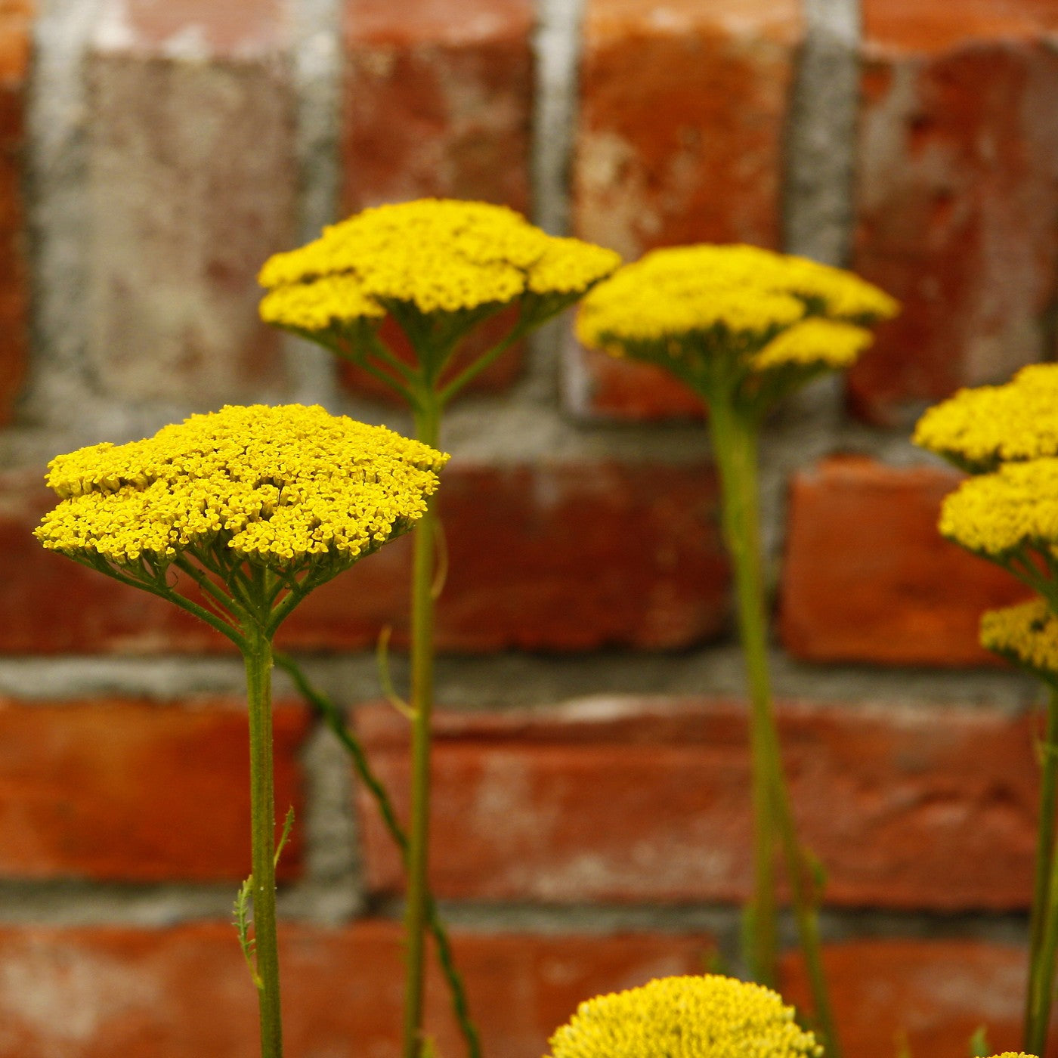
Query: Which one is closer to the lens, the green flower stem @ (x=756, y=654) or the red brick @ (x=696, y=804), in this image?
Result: Going with the green flower stem.
